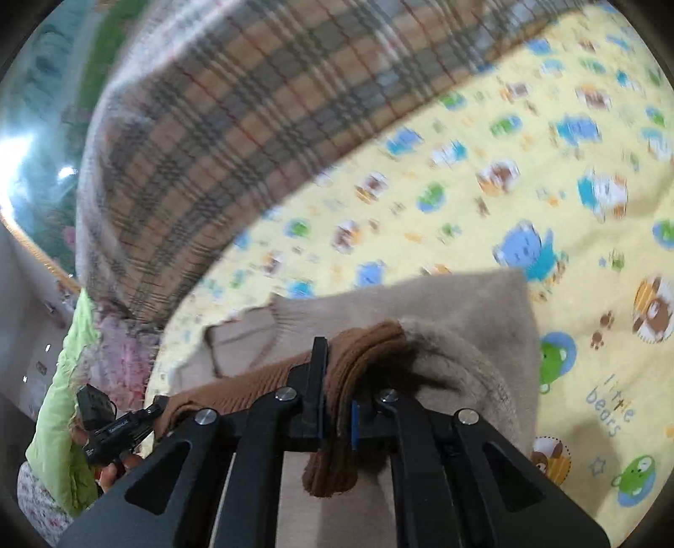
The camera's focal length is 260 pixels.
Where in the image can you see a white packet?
No white packet in view, so I can't say.

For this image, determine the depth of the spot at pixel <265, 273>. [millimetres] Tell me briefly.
It's about 269 millimetres away.

